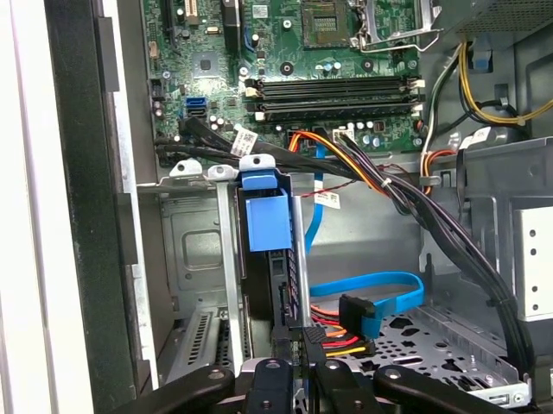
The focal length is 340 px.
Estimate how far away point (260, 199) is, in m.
0.169
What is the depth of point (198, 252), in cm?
31.9
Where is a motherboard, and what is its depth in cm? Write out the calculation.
Position in the image: (270, 68)
Edge pixels: (149, 76), (418, 76)
Span in pixels = 418 - 149 = 269 px
Real span: about 24.0 cm
Depth = focal length * real span / span in pixels = 340 * 24.0 / 269 = 30.3 cm
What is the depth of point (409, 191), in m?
0.261
